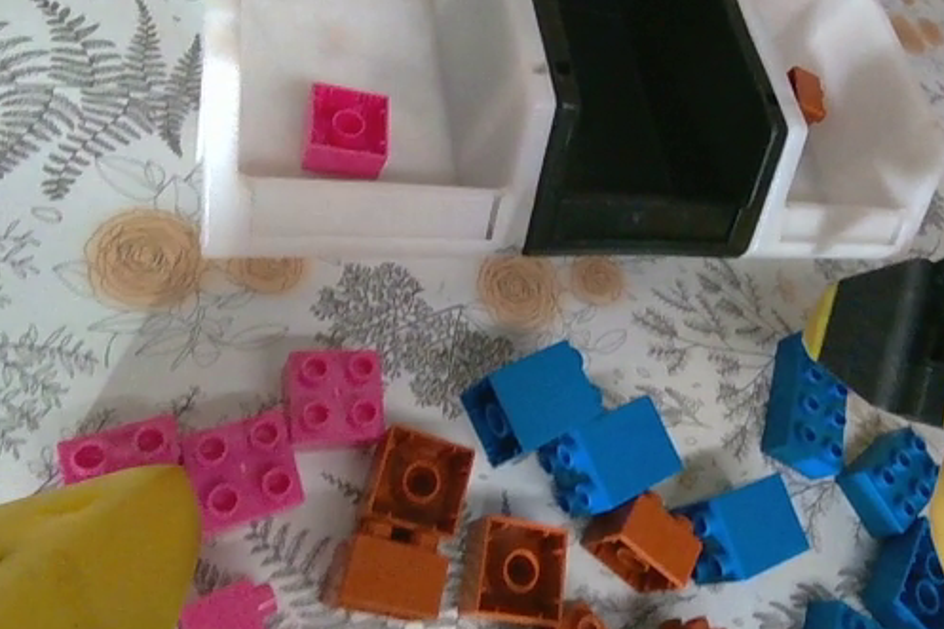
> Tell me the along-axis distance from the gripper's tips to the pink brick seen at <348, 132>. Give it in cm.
22.5 cm in the pointing direction.
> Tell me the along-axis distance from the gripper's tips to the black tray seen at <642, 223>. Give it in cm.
22.6 cm in the pointing direction.
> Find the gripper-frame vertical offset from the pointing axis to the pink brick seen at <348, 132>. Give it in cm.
It's 2.8 cm down.
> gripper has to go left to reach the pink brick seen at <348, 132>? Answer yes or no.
Yes.
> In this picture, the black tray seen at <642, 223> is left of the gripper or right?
Right.
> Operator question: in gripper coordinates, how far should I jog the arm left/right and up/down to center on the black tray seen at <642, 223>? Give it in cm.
It's 3.9 cm right and 7.0 cm down.
